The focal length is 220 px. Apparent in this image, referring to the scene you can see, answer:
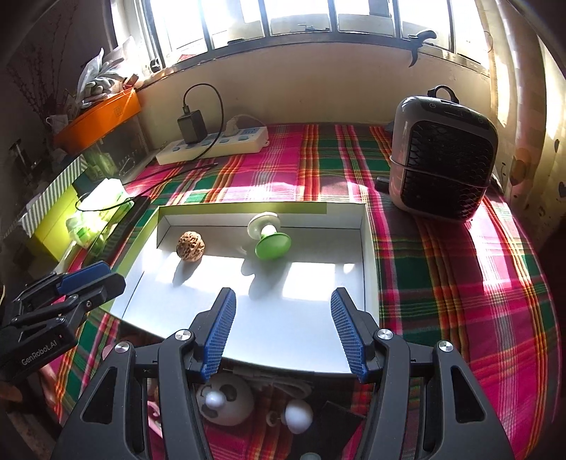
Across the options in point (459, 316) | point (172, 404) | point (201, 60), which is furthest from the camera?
point (201, 60)

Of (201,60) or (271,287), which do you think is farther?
(201,60)

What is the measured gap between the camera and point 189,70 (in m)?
0.373

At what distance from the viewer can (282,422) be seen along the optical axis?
0.111 m

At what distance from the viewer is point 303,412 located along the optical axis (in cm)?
10.2

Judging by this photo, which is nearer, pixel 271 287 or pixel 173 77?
pixel 271 287

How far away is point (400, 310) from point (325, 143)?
1.030 ft

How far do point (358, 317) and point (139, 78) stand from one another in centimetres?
65.6

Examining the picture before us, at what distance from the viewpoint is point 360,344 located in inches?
2.81

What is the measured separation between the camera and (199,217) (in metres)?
0.243

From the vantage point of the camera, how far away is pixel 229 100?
0.429 m

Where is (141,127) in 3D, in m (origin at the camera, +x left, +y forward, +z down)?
(0.392, 0.462, -0.307)

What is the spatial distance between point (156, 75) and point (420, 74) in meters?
0.635

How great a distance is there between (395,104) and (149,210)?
52.9 centimetres

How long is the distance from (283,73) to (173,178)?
315 millimetres

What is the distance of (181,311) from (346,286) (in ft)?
0.498

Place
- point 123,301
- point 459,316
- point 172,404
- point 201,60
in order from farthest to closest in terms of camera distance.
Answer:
1. point 201,60
2. point 123,301
3. point 459,316
4. point 172,404

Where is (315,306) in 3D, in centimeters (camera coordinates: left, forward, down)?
(-2.8, 17.0, 5.6)

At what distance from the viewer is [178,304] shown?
187 mm

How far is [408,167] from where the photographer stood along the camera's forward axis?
179 millimetres

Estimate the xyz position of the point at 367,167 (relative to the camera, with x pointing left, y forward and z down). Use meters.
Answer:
(-0.131, 0.300, -0.106)

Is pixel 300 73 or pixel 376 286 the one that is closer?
pixel 376 286

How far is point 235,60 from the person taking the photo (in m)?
0.354
